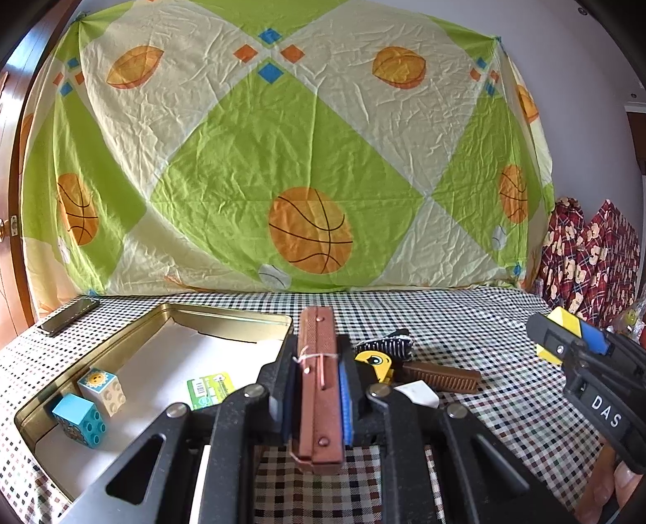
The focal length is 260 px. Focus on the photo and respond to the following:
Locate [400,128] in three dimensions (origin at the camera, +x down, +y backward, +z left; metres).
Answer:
(-0.269, -0.437, -0.155)

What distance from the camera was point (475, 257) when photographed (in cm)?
53.4

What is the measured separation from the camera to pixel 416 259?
0.509m

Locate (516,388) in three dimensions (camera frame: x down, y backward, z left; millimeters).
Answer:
(148, -210, -237)

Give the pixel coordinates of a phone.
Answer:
(67, 316)

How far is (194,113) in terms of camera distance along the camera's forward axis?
354mm

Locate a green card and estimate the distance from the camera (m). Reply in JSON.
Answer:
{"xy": [208, 388], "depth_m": 0.183}

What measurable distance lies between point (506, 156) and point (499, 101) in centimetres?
16.6

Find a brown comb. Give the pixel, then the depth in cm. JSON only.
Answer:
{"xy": [442, 375], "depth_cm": 22.8}

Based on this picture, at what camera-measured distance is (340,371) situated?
91 mm

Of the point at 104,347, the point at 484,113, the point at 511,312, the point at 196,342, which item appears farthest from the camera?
the point at 484,113

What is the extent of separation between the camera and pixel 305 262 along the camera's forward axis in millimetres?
464

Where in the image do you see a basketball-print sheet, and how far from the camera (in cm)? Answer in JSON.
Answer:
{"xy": [282, 160], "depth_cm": 41.1}

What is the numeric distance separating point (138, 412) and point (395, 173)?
21.01 inches

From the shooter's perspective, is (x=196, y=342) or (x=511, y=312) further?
(x=511, y=312)

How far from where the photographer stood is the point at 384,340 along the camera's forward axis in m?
0.268

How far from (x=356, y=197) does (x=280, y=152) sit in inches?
6.22

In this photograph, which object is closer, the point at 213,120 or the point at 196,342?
the point at 196,342

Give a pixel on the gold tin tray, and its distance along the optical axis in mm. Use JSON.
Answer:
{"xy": [225, 321], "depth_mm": 306}

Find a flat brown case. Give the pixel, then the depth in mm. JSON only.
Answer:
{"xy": [318, 392], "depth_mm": 82}

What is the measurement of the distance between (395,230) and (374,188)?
0.302 feet

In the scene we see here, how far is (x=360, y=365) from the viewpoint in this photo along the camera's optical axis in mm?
92

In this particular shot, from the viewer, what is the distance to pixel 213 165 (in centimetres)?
39.0
